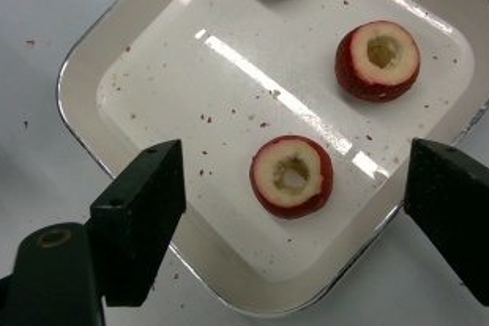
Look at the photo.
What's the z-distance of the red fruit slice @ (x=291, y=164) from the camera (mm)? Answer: It's 127 millimetres away.
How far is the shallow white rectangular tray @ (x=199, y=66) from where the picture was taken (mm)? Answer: I'd estimate 161 millimetres.
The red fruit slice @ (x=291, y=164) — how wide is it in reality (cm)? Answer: I'd put it at 2.9 centimetres.
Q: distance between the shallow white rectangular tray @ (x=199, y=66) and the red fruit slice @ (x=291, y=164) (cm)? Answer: approx 6.8 centimetres
